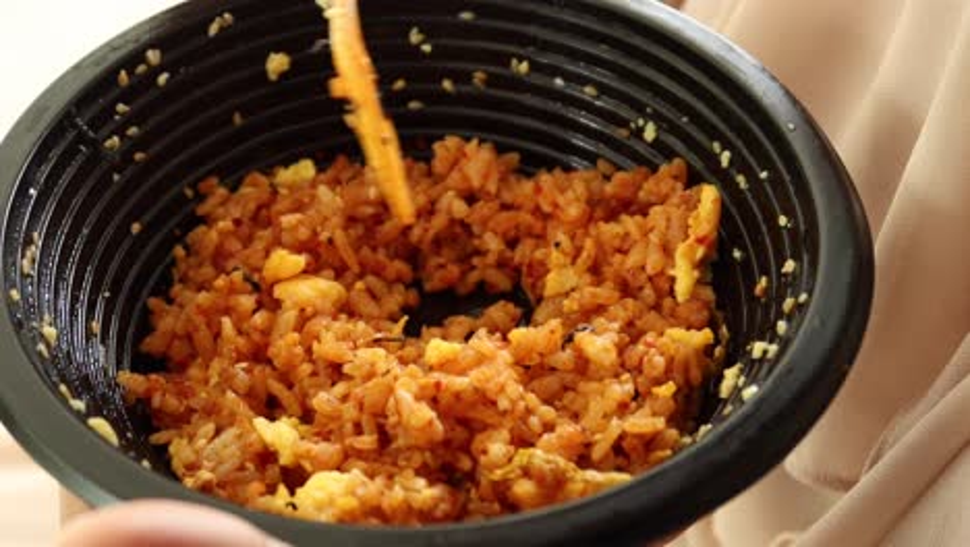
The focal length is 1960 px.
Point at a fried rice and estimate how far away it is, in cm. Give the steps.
Location: (454, 386)
Endpoints: (119, 378), (711, 303)
Apparent span = √((711 - 119)² + (378 - 303)²) = 597 px
Physical span ≈ 11.3 cm
Distance = focal length · physical span / apparent span = 1960 · 11.3 / 597 = 37.1 cm
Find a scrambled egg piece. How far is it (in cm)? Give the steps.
Location: (558, 469)
Endpoints: (490, 473), (629, 479)
Apparent span = √((629 - 490)² + (479 - 473)²) = 139 px
Physical span ≈ 2.4 cm
Distance = focal length · physical span / apparent span = 1960 · 2.4 / 139 = 33.8 cm
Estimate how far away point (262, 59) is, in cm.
40.3
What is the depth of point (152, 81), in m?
0.387
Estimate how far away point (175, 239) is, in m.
0.399
